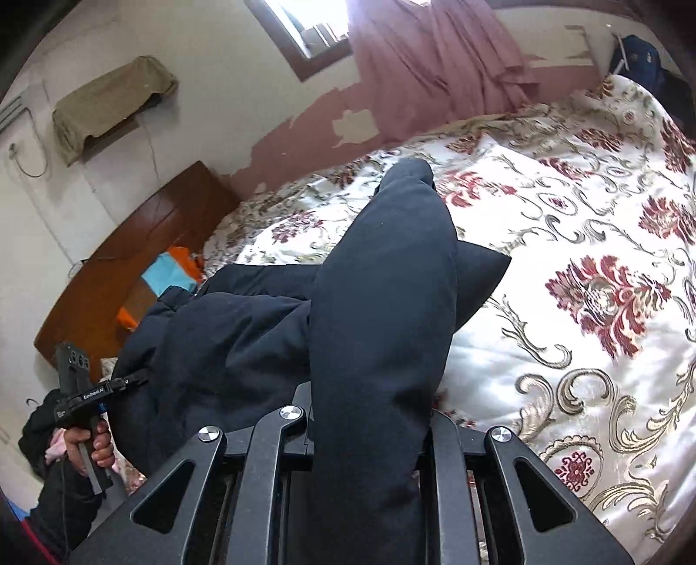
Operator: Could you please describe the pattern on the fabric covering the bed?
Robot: It has an ornate pattern of flowers and curling scrolls on a pale background.
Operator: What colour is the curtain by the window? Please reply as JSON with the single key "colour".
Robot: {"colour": "pink"}
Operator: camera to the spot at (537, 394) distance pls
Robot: In camera coordinates, the spot at (537, 394) has a depth of 18.6 cm.
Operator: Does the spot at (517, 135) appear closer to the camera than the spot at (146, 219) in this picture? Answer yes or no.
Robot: Yes
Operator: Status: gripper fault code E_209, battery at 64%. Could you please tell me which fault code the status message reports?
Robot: The fault code is E_209.
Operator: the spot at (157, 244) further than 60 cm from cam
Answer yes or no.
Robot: Yes
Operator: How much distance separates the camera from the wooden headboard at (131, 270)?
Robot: The distance from the camera to the wooden headboard at (131, 270) is 104.5 cm.
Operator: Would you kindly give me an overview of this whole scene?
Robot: This is a tilted view of a bedroom, with a large bed beneath a curtained window and walls with worn paint. A dark piece of fabric is held up in front of the bed, with black gripper jaws in the foreground. At the left, a person's hand is holding another black gripper device.
